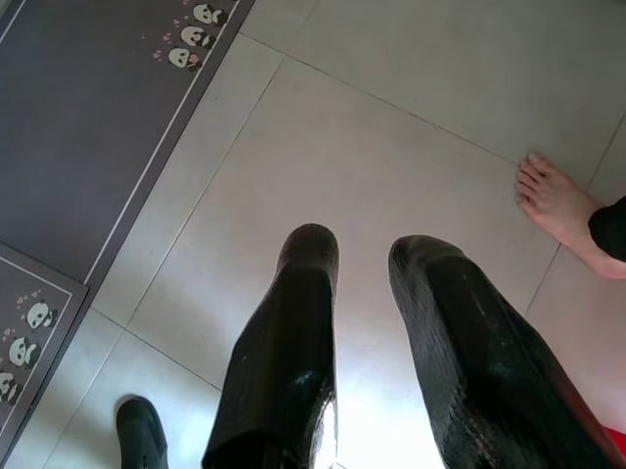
the surface at 84,244 depth value: 692 millimetres
estimated depth of the surface at 341,164: 683 millimetres
the surface at 159,348 range from camera: 656 millimetres
camera-to-surface at 601,170 distance: 662 millimetres
depth of the surface at 435,197: 667 millimetres
lens-to-surface at 514,220 distance: 655 millimetres
depth reading for the surface at 530,194: 653 millimetres
distance from the surface at 435,197 to the surface at 159,348: 530 millimetres
